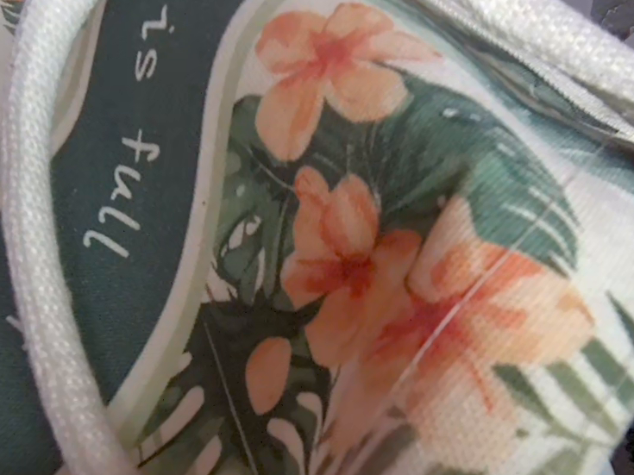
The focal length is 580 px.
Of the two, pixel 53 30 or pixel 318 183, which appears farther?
pixel 53 30

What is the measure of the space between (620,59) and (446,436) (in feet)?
0.250

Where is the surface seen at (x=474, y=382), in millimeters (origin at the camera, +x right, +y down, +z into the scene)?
(21, 18, 76)

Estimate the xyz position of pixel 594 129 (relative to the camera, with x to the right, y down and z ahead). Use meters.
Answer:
(0.051, -0.018, 0.113)

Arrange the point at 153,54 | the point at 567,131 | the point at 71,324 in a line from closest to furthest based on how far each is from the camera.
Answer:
1. the point at 567,131
2. the point at 71,324
3. the point at 153,54

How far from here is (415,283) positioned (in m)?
0.089

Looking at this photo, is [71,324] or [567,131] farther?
[71,324]

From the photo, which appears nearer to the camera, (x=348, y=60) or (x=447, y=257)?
(x=447, y=257)

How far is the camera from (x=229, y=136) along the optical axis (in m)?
0.138

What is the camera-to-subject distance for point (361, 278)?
0.330ft

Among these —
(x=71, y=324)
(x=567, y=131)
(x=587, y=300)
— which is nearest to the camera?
(x=587, y=300)

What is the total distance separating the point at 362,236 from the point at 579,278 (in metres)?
0.036

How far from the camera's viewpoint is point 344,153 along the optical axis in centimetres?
11.4

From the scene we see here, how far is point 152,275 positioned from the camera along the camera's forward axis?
5.59 inches

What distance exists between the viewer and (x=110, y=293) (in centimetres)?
14.5

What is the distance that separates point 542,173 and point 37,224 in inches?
4.76

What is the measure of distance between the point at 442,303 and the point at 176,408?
6.9 centimetres

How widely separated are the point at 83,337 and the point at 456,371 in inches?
3.91

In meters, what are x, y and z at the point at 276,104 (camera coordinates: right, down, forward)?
(-0.009, -0.026, 0.130)

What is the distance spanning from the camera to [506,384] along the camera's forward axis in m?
0.075

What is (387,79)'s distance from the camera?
11.5 cm

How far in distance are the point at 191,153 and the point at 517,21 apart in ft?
0.252

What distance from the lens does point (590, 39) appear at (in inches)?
4.47
